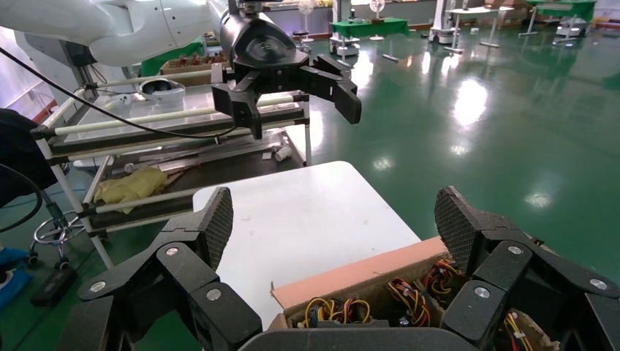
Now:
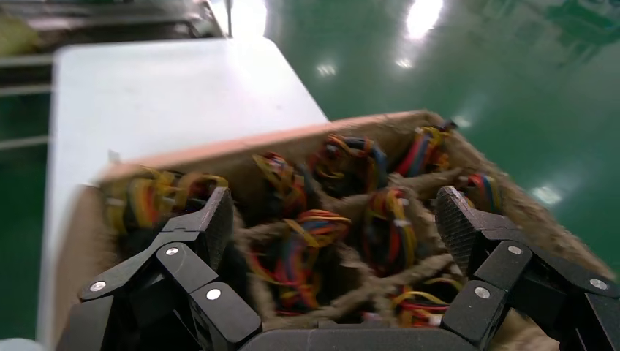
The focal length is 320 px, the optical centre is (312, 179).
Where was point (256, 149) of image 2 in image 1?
[386, 277]
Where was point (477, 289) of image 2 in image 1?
on the gripper
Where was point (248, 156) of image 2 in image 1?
[380, 282]
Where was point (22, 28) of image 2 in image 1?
[155, 175]
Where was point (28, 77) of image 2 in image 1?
[158, 211]
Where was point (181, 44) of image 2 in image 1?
[278, 176]
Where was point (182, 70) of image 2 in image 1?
[282, 197]
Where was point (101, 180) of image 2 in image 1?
[291, 311]
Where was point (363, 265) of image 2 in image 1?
out of view
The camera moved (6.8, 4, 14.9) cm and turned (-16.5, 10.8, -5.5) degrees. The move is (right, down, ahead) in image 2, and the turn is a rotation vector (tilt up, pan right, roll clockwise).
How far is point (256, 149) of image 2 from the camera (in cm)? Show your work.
In image 1: (386, 277)
Lens distortion: small
Without the rotation = (386, 277) rotated by (16.5, -10.8, 5.5) degrees = (317, 184)
Disparity in x = 317 - 256 = 61 px
Pixels from centre = 317 - 312 = 5 px
Depth = (focal length * move right - pixels from centre * move ahead) / disparity = (320 * 6.8 - 5 * 14.9) / 61 = (2176 - 74.5) / 61 = 2101.5 / 61 = 34.5 cm
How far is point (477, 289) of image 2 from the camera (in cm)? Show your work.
In image 1: it moves with the camera, so can't triangulate
Depth by eye: about 8.2 cm
